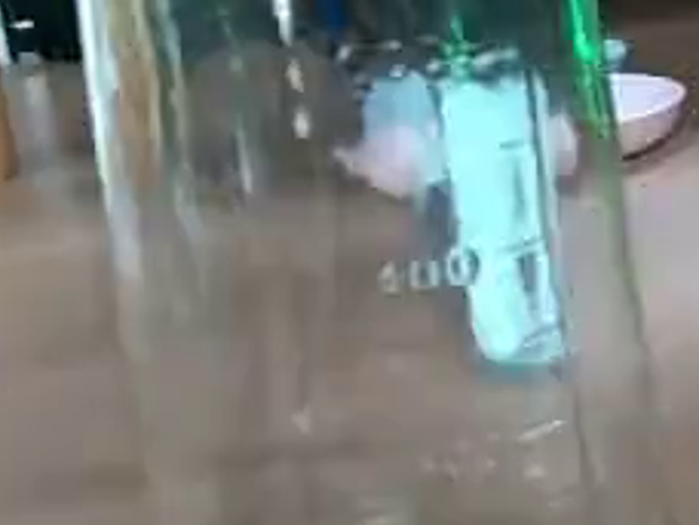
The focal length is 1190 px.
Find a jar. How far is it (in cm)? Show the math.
Position in the image: (369, 253)
Edges: (119, 278), (623, 210)
Size in pixels = √((623 - 119)² + (278 - 210)²) = 509 px
True size ≈ 7.1 cm
Distance = focal length · true size / size in pixels = 1190 · 7.1 / 509 = 16.6 cm
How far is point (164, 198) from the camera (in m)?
0.155
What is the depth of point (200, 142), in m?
0.152
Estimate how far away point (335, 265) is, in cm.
15.4
